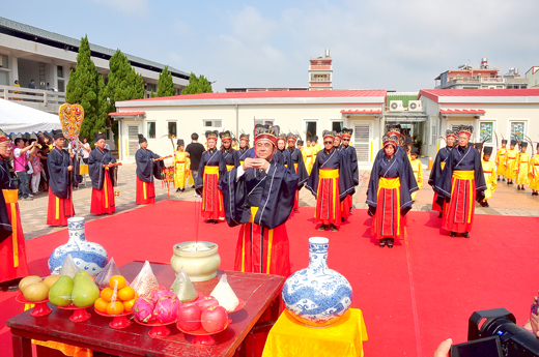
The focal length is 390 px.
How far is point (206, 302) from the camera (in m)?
1.984
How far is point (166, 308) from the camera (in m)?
1.942
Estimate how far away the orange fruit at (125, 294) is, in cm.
210.4
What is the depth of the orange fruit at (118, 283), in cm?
215.6
